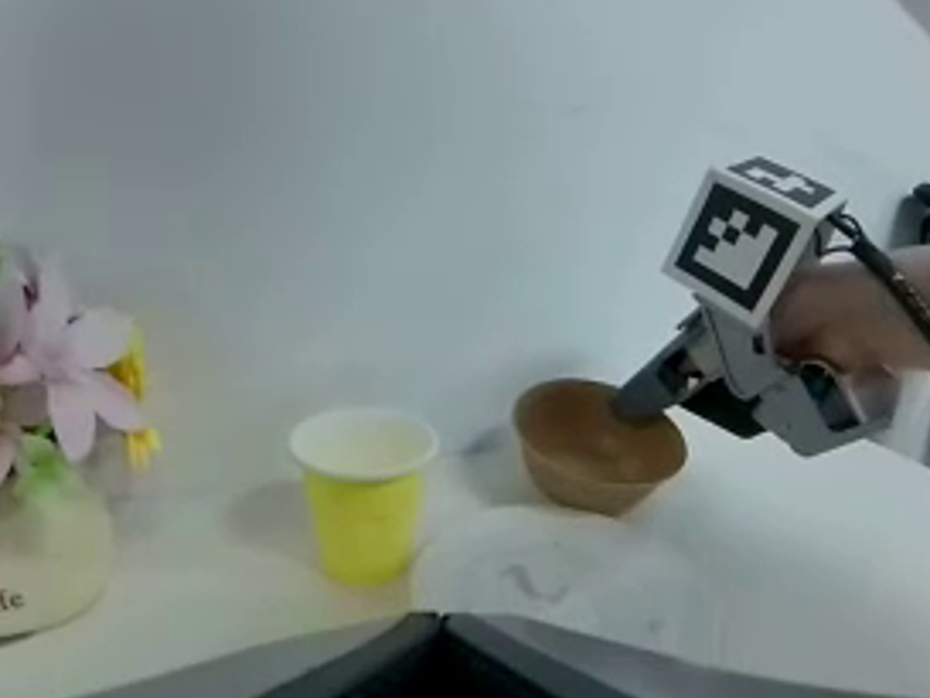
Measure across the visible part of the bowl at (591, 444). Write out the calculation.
True size: about 11.6 cm
Edge pixels: (516, 422), (675, 475)
Size in the image = sqrt((675 - 516)^2 + (475 - 422)^2) = 168 px
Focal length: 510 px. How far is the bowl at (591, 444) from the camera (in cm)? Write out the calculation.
Depth = focal length * true size / size in the image = 510 * 11.6 / 168 = 35.2 cm
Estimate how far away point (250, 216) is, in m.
0.29
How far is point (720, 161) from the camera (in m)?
0.43
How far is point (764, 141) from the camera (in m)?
0.45
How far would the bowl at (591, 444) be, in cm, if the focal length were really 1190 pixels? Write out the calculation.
Depth = focal length * true size / size in the image = 1190 * 11.6 / 168 = 82.2 cm
